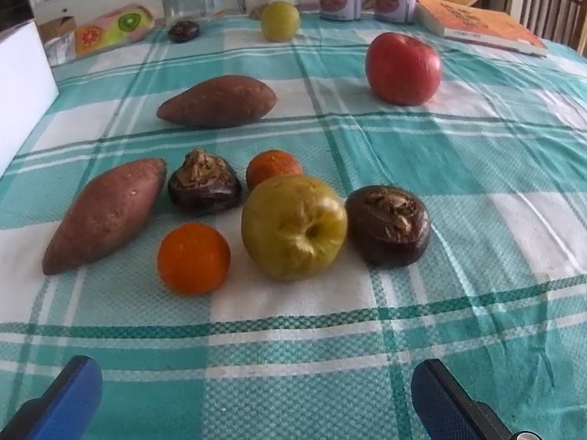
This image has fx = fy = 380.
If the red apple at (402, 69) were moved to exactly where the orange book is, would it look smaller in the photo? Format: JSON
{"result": "yes"}
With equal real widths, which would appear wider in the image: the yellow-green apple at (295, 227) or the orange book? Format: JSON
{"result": "the yellow-green apple"}
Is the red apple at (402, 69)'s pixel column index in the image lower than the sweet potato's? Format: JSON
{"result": "no"}
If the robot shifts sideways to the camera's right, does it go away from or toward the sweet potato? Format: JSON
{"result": "away from"}
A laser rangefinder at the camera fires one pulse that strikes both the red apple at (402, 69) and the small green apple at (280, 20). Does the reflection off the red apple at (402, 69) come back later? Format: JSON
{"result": "no"}
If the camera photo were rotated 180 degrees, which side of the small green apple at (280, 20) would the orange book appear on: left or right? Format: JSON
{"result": "left"}
